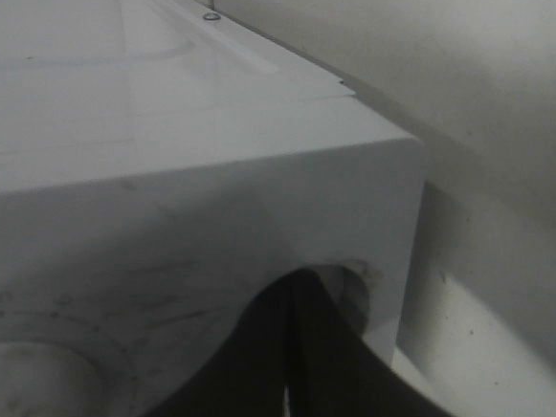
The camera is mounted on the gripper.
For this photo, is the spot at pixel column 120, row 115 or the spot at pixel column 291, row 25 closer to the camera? The spot at pixel column 120, row 115
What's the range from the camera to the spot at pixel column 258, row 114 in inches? Approx. 4.5 in
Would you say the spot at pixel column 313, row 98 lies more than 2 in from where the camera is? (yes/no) Yes
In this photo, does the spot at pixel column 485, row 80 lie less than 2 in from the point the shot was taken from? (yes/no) No
